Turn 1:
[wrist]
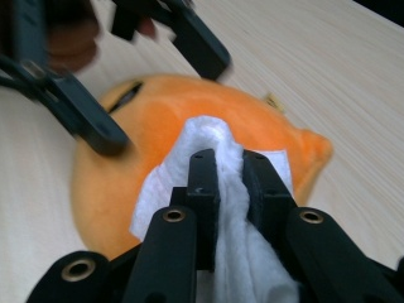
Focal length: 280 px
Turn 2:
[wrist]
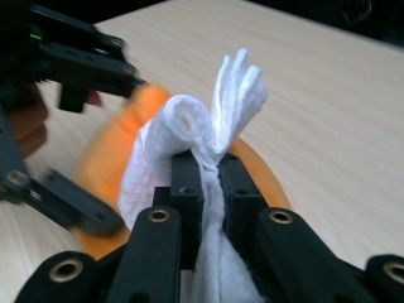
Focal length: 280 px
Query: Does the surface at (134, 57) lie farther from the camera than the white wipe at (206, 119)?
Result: yes
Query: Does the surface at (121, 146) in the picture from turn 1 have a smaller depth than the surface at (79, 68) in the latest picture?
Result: yes
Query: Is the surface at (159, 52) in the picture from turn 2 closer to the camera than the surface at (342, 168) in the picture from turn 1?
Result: no
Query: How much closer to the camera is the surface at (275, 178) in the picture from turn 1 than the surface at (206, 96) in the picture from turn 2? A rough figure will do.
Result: 264 millimeters
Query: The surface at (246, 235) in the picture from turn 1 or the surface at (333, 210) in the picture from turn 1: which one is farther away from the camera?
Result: the surface at (333, 210) in the picture from turn 1
